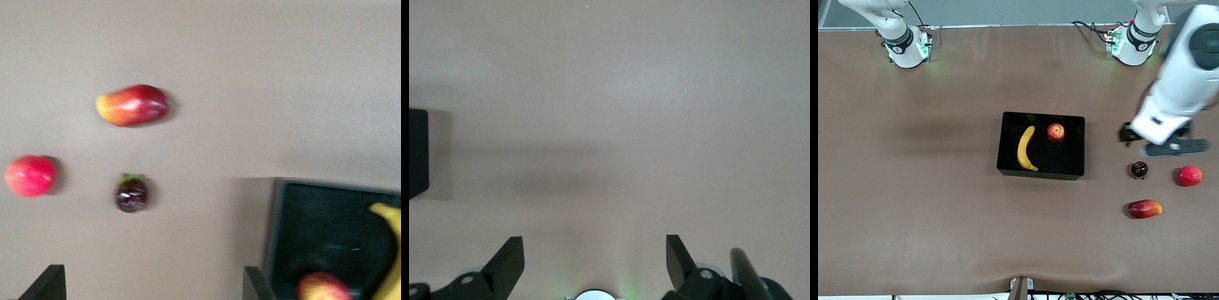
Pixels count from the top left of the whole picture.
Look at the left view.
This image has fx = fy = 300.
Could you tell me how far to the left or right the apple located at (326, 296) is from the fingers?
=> 24.4 centimeters to the right.
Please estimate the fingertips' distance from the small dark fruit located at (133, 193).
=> Approx. 34.4 centimeters.
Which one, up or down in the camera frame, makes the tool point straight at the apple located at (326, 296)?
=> Down.
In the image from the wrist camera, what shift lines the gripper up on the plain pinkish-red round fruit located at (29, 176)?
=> 23.5 centimeters to the left, then 1.6 centimeters up.
